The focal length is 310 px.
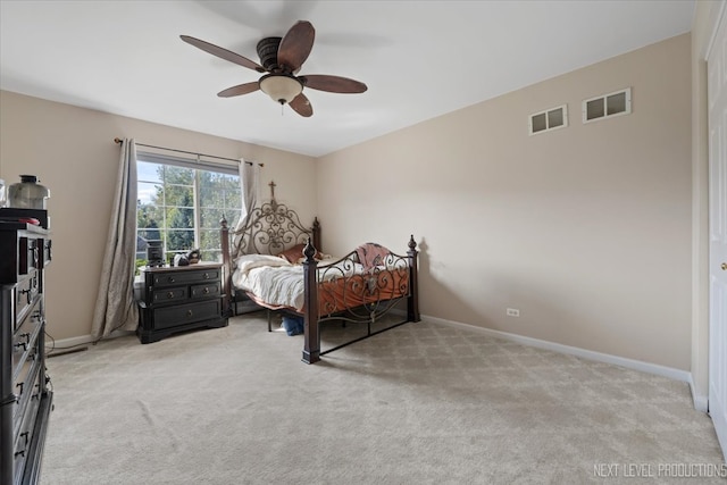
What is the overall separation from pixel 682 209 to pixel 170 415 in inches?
152

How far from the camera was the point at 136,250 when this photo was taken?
145 inches

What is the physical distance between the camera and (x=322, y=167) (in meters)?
5.38

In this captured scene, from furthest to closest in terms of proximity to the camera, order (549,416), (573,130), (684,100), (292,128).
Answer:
(292,128)
(573,130)
(684,100)
(549,416)

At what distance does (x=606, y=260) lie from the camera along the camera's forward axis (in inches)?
103

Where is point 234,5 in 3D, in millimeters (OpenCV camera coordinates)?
(-808, -1488, 1939)

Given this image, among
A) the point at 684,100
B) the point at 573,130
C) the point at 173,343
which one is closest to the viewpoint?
the point at 684,100

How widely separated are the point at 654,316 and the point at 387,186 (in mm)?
3057

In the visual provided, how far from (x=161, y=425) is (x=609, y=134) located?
154 inches

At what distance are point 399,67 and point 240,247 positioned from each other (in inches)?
126

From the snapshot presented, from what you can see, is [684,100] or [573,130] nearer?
[684,100]

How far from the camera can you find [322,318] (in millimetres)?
3006

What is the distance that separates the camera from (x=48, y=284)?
124 inches

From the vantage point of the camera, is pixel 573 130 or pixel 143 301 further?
pixel 143 301

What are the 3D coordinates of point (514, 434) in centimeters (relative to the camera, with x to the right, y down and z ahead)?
(85, 108, 174)

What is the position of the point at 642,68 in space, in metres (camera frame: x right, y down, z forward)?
(2.19, -1.37, 2.43)

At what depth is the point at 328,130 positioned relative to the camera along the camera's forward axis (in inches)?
163

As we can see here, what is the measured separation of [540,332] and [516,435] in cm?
155

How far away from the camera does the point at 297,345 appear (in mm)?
3201

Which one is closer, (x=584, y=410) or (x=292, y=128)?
(x=584, y=410)

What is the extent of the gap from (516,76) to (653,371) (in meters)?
2.72

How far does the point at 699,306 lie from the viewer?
6.43 feet

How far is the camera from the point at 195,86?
2.93m
